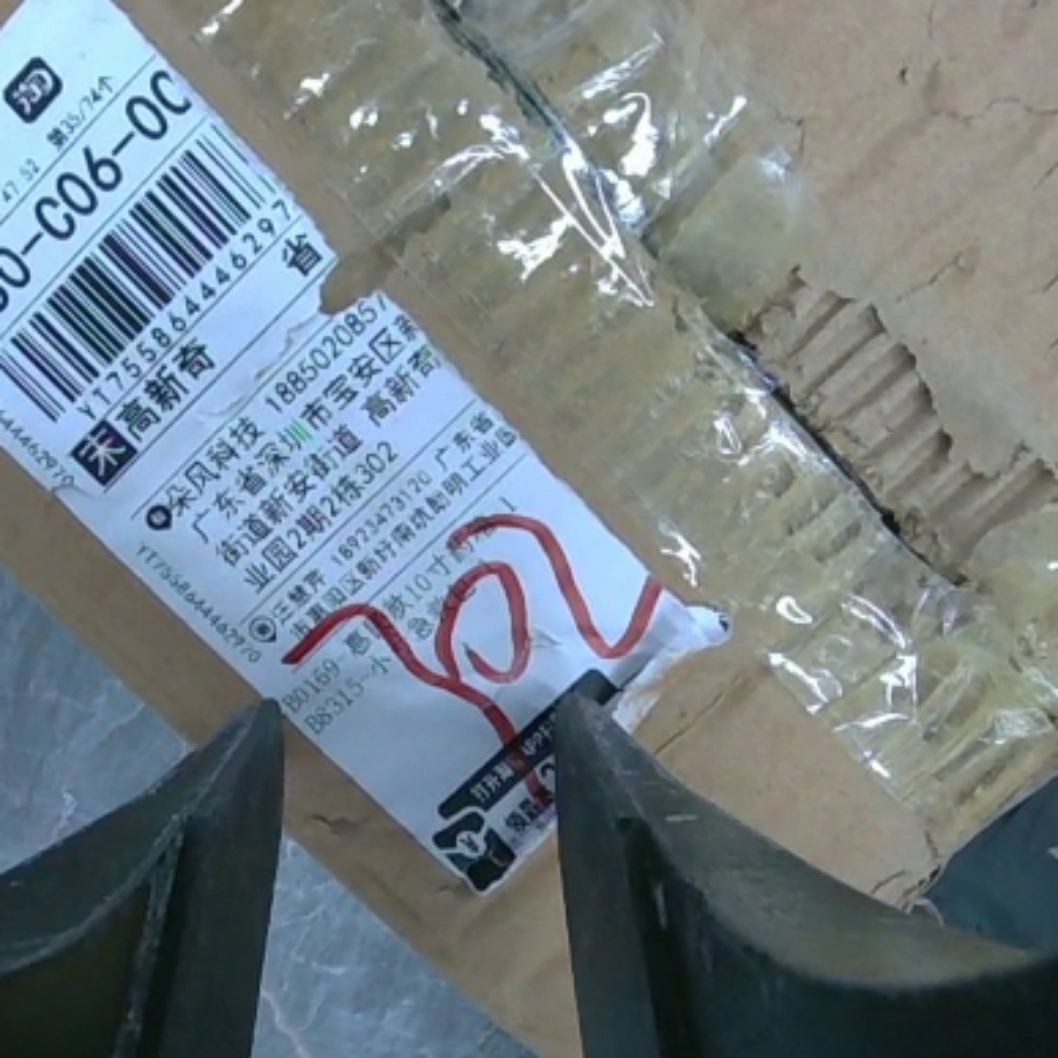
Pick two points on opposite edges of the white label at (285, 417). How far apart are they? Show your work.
Real size: about 4.9 cm
Edge pixels: (133, 570), (396, 307)
Size in the image = sqrt((396 - 133)^2 + (570 - 307)^2) = 372 px
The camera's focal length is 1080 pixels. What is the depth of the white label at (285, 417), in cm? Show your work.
Distance from the camera = focal length * real size / size in the image = 1080 * 4.9 / 372 = 14.2 cm
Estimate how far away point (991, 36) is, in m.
0.138
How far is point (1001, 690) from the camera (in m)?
0.154
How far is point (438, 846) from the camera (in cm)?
15.3
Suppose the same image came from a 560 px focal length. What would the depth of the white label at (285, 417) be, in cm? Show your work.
Distance from the camera = focal length * real size / size in the image = 560 * 4.9 / 372 = 7.4 cm
